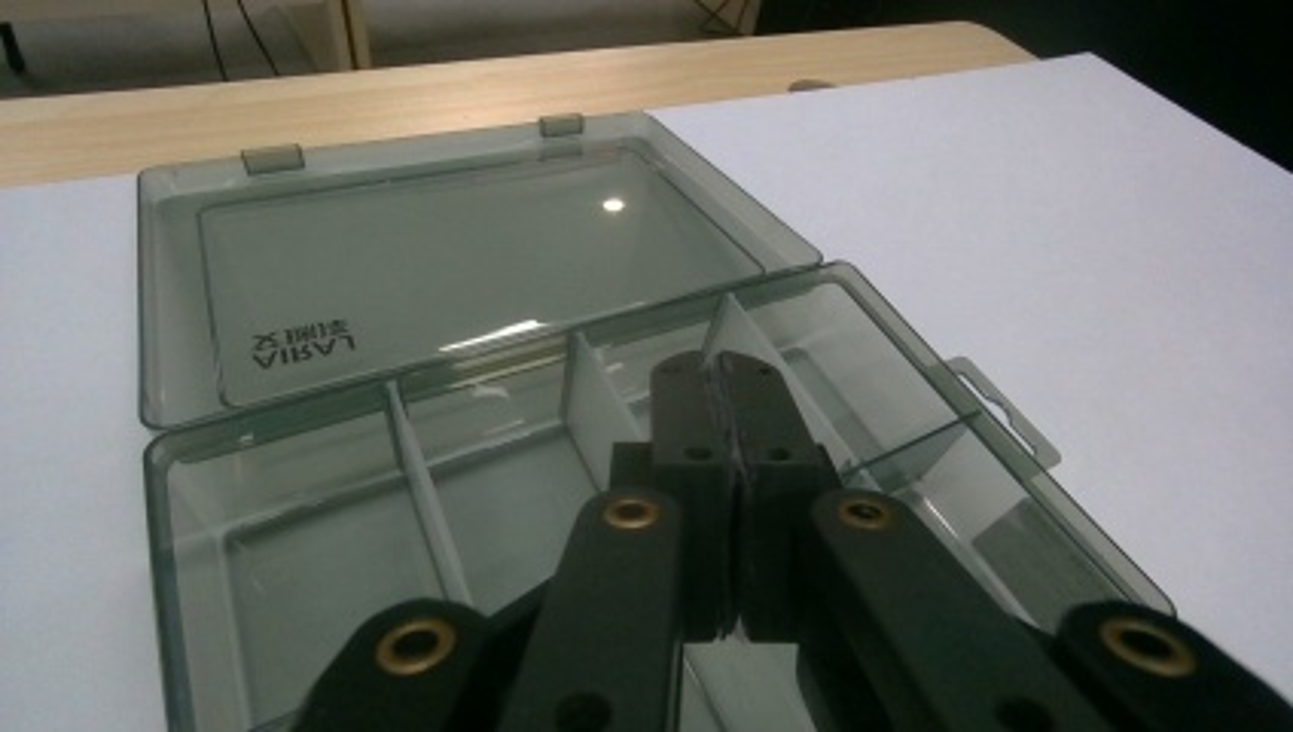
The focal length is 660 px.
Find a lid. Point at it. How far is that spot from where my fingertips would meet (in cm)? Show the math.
Where the fingertips would meet: at (703, 410), depth ≈ 11.4 cm
Lid: at (349, 263), depth ≈ 22.2 cm
Forward = object depth - fingertip depth = 22.2 - 11.4 = 10.8 cm
Right of the fingertips ≈ -11.0 cm
Down from the fingertips ≈ -4.2 cm
Straight-line distance = sqrt(forward^2 + right^2 + down^2) = sqrt(10.8^2 + (-11.0)^2 + (-4.2)^2) = 16.0 cm
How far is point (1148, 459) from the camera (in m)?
0.240
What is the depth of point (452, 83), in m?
0.351
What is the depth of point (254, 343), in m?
0.195
